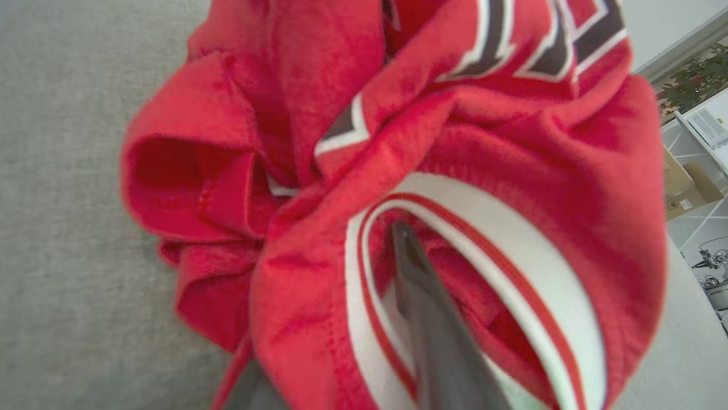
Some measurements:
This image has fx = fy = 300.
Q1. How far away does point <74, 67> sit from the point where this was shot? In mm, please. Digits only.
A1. 114

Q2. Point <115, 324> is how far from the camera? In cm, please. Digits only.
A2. 7.1

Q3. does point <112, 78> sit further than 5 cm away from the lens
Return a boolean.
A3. True

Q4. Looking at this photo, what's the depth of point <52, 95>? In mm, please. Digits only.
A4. 105

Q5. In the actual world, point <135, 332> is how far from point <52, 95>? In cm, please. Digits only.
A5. 9.9

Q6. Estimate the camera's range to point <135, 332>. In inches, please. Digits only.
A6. 2.8

